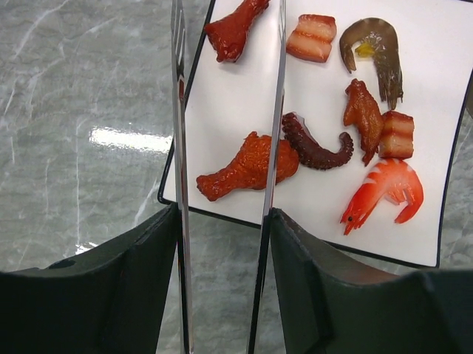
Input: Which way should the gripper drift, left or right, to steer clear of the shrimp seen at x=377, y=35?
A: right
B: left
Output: B
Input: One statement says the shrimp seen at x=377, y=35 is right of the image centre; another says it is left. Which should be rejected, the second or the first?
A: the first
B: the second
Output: B
